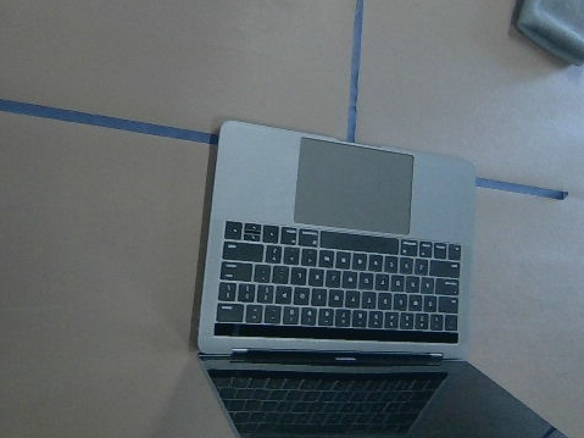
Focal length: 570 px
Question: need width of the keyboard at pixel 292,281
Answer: 10.4 centimeters.

